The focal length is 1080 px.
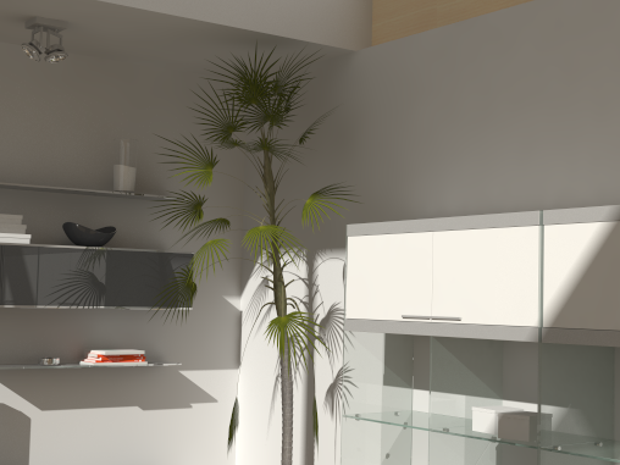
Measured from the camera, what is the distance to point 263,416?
241 inches

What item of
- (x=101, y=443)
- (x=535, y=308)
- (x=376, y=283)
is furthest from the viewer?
(x=101, y=443)

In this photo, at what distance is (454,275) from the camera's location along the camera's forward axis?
13.9 feet

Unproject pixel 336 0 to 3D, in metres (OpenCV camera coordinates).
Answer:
(0.14, -1.18, 5.51)

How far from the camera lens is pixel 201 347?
6.26m

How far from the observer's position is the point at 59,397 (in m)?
5.79

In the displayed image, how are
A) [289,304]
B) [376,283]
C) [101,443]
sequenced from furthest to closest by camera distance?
[101,443], [289,304], [376,283]

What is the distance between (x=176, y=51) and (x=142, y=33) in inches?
15.6

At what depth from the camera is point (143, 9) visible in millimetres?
4922

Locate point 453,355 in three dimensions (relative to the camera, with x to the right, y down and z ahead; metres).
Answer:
(0.59, 0.50, 4.39)

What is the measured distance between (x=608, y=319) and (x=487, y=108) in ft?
4.70

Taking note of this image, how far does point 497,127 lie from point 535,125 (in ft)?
0.76

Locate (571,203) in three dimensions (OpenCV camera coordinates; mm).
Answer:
(1048, -117, 4263)

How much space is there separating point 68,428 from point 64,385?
0.76 ft

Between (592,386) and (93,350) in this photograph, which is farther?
(93,350)

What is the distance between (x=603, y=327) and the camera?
11.8 feet

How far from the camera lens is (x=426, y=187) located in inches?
198

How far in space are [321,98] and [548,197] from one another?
180 cm

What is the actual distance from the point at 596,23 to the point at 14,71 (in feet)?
10.0

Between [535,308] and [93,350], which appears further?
[93,350]

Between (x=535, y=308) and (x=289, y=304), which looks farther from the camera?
(x=289, y=304)

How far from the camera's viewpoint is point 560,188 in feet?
14.2

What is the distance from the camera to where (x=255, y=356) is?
6.23 metres
